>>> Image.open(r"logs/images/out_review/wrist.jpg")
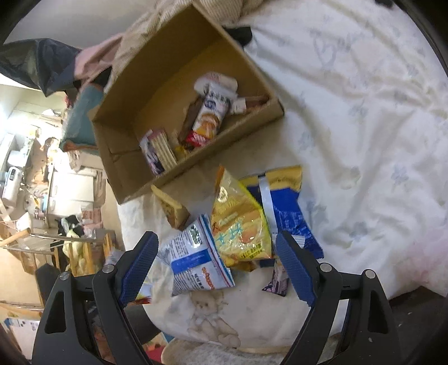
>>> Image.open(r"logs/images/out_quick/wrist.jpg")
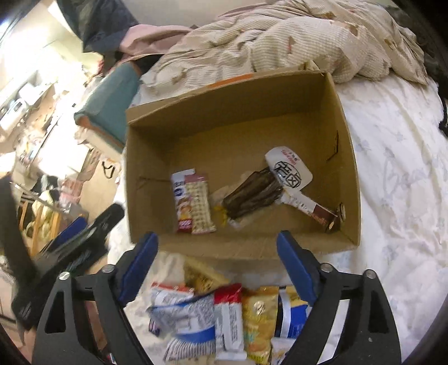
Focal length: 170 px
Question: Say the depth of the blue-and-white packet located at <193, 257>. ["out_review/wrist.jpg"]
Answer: 8.1 inches.

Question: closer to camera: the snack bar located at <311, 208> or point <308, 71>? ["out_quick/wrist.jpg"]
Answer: Point <308, 71>.

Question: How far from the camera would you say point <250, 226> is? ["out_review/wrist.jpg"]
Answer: 6.2 inches.

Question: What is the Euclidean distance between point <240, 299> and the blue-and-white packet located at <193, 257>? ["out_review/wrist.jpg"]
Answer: 3.4 inches.

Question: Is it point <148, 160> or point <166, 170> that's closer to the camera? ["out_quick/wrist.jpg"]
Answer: Point <148, 160>.

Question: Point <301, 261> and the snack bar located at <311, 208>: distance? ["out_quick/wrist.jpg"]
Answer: 5.7 inches.

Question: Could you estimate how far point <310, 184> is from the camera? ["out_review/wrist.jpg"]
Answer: 6.7 inches.

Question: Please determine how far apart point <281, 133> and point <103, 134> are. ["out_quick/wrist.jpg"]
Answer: 22.0 inches.

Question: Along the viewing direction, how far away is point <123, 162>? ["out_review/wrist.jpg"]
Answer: 11.7 inches.

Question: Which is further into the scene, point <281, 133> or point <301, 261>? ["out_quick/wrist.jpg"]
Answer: Point <281, 133>.

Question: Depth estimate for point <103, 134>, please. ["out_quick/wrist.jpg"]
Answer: 19.0 inches.

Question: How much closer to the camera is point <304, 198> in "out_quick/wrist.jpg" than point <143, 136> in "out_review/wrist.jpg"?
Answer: 4.9 inches.

